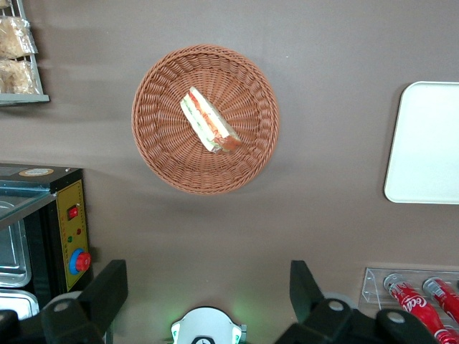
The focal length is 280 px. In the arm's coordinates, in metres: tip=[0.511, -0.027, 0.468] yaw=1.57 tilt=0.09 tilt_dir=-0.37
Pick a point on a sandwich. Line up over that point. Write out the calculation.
Sandwich: at (209, 120)
Going straight down, the gripper lands at: (230, 151)
Gap right in the picture: about -0.037 m
Gap up in the picture: about 0.064 m
Picture right, in the arm's axes = (cos(yaw), sin(yaw)) = (cos(1.57), sin(1.57)) = (0.001, 1.000)
Picture up, in the arm's axes = (-sin(yaw), cos(yaw)) = (-1.000, 0.001)
Move = gap right * picture right + gap up * picture up = -0.037 * (0.001, 1.000) + 0.064 * (-1.000, 0.001) = (-0.064, -0.037) m
Target = tip + move = (0.511, -0.027) + (-0.064, -0.037) = (0.447, -0.064) m
Distance to move = sqrt((-0.064)^2 + (-0.037)^2) = 0.074 m
Lined up already (within 0.02 m)? 0.074 >= 0.02, so no
